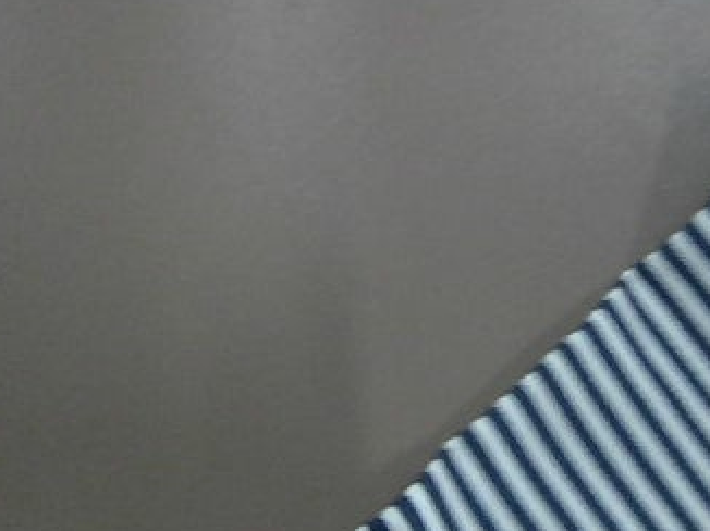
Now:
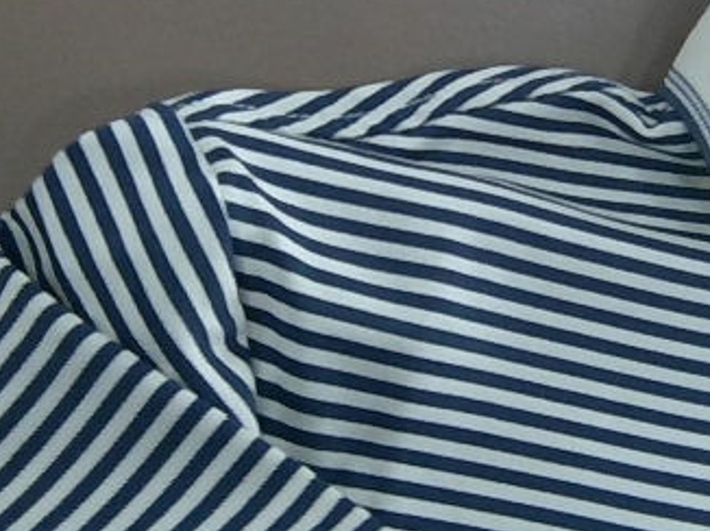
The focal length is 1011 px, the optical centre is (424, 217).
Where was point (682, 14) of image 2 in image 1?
out of view
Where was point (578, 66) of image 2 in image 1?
out of view
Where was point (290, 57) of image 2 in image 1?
out of view
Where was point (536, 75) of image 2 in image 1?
out of view
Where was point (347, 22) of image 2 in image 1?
out of view
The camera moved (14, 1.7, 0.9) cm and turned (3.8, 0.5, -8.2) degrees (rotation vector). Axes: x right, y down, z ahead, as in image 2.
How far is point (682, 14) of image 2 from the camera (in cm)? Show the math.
Same point in image 1: out of view, so can't triangulate
Estimated depth ≈ 25.2 cm
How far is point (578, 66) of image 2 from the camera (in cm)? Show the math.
Same point in image 1: out of view, so can't triangulate
Estimated depth ≈ 24.1 cm
